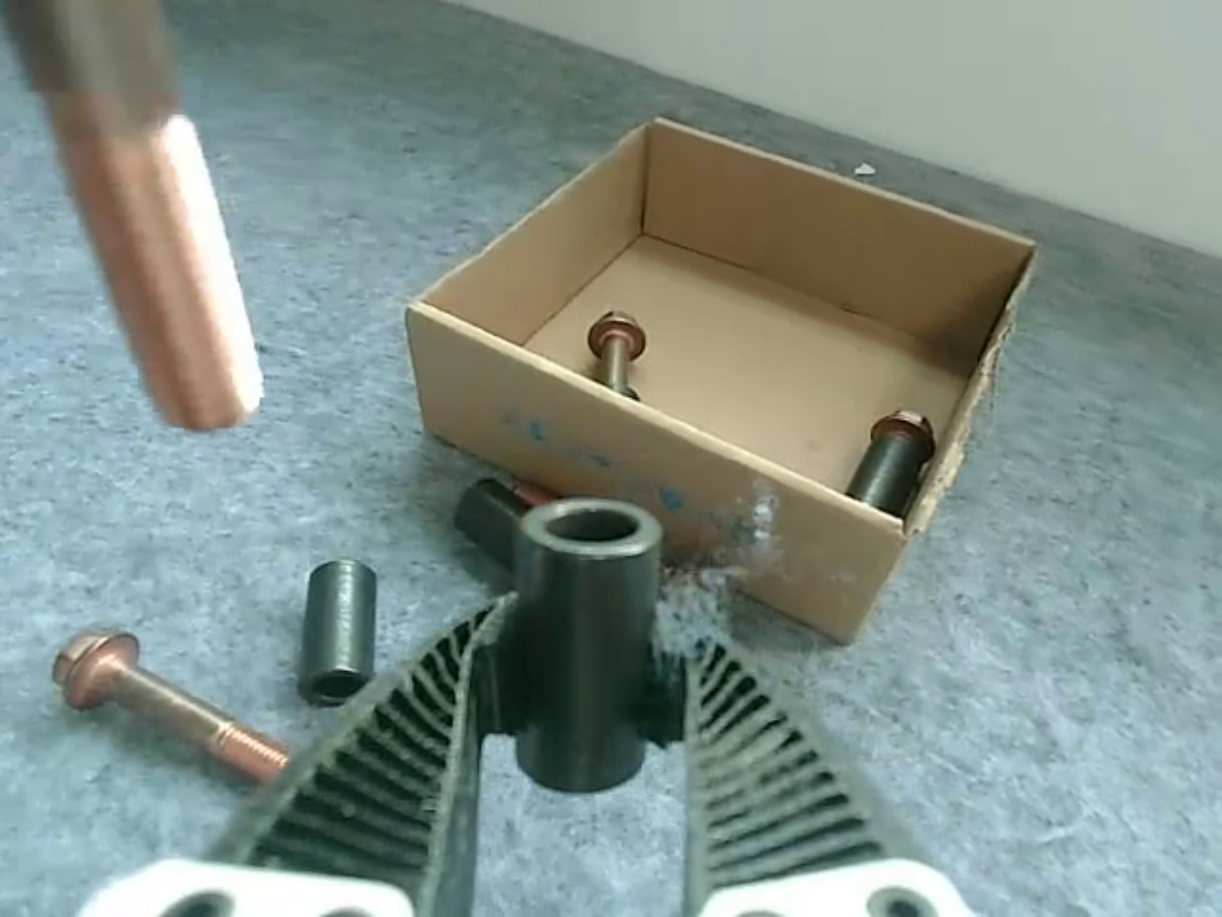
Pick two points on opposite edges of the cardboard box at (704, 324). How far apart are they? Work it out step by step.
Physical size ~ 16.1 cm
Endpoints: (513, 227), (961, 455)
Apparent size = sqrt((961 - 513)**2 + (455 - 227)**2) = 503 px
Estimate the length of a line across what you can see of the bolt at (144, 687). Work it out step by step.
Physical size ~ 5.4 cm
Endpoints: (58, 653), (260, 733)
Apparent size = sqrt((260 - 58)**2 + (733 - 653)**2) = 217 px
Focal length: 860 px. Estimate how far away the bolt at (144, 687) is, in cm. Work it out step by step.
Depth = focal length * physical size / apparent size = 860 * 5.4 / 217 = 21.4 cm
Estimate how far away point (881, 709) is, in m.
0.231
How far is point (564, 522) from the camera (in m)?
0.114
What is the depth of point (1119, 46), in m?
0.370
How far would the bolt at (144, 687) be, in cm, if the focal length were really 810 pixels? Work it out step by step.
Depth = focal length * physical size / apparent size = 810 * 5.4 / 217 = 20.2 cm
